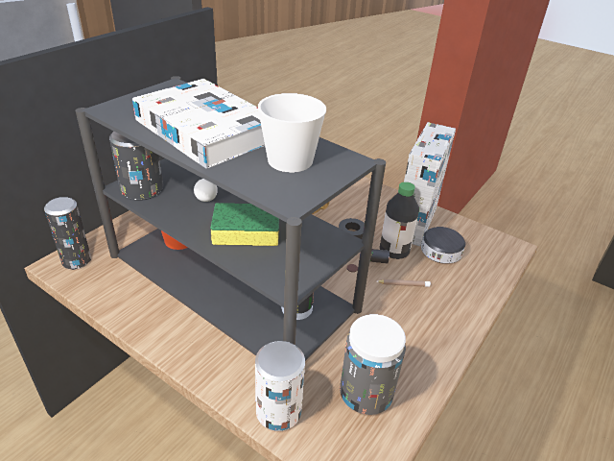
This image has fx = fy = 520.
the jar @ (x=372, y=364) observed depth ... 68.5 cm
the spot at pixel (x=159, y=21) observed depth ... 122.2 cm
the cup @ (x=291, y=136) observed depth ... 65.9 cm
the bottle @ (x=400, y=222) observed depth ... 98.4 cm
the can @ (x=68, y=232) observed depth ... 91.5 cm
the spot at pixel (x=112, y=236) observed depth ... 97.0 cm
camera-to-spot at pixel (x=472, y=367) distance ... 165.1 cm
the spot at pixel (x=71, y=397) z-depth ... 147.3 cm
